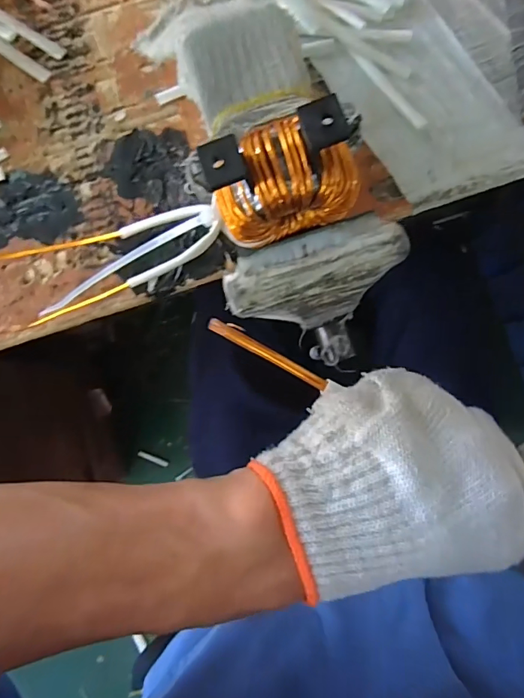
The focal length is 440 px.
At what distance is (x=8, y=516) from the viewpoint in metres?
0.183

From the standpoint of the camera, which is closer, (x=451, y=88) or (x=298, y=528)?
(x=298, y=528)

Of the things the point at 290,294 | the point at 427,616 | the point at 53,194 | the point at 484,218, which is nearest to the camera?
the point at 290,294

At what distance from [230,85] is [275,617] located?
36.5 cm

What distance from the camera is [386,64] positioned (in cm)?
37.4

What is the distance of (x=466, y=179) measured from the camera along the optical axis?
368 millimetres

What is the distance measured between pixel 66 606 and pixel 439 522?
0.467ft

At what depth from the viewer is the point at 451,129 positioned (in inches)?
14.80

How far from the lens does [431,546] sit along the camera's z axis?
0.588ft

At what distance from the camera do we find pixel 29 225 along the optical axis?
395mm

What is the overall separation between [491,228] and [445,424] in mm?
1014

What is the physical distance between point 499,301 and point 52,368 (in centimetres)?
107.1

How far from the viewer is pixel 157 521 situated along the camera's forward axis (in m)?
0.177

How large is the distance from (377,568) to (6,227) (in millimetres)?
399

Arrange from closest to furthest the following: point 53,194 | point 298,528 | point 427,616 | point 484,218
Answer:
1. point 298,528
2. point 427,616
3. point 53,194
4. point 484,218

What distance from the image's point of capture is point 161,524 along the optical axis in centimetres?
17.7

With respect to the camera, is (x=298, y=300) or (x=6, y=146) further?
(x=6, y=146)

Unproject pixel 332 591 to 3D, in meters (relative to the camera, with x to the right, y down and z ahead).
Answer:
(0.028, 0.094, 0.182)

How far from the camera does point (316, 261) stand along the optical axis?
246 millimetres

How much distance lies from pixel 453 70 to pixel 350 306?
0.898 ft

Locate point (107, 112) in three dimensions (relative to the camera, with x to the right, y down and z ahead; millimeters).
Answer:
(-141, -218, 396)

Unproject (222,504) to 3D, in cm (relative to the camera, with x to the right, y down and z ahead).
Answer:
(-1.5, 5.9, 17.6)
